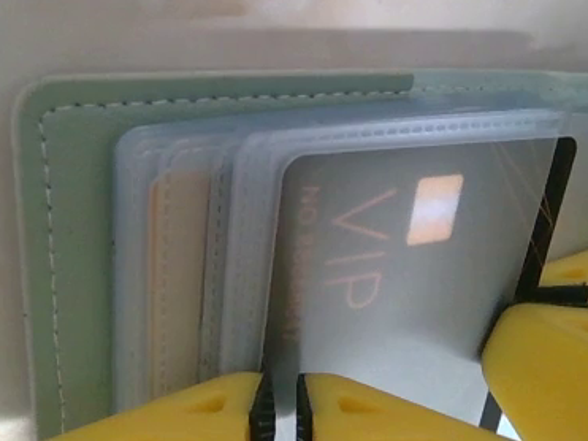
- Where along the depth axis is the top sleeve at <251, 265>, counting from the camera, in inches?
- It's about 3.4 inches away.
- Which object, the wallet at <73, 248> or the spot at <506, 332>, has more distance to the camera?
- The more distant is the spot at <506, 332>.
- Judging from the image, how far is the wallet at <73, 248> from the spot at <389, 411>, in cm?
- I get 4.5 centimetres.
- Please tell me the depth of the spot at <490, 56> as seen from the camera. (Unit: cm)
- Approximately 10.5 centimetres.
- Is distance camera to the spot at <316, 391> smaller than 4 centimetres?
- no
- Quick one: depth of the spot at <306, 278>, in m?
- The depth is 0.092 metres.
